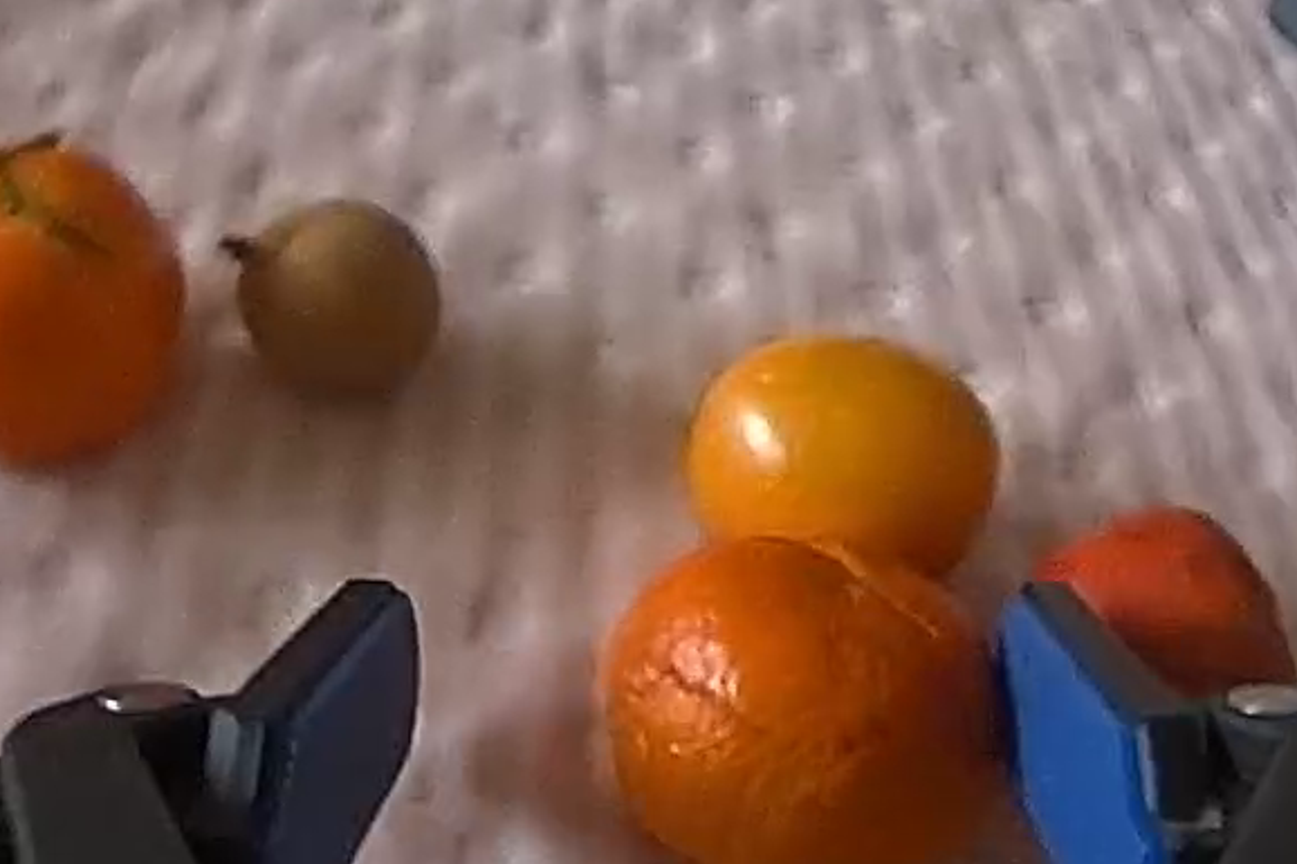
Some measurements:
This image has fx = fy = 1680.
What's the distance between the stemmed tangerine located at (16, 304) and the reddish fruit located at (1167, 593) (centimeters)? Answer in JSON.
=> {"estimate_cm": 12.6}
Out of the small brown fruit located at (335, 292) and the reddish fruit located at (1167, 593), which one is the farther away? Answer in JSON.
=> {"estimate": "small brown fruit"}
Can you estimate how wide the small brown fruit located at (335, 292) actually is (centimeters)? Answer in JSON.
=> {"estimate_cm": 2.5}
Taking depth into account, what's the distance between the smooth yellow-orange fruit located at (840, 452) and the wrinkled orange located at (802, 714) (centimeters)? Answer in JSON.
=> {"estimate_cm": 4.0}
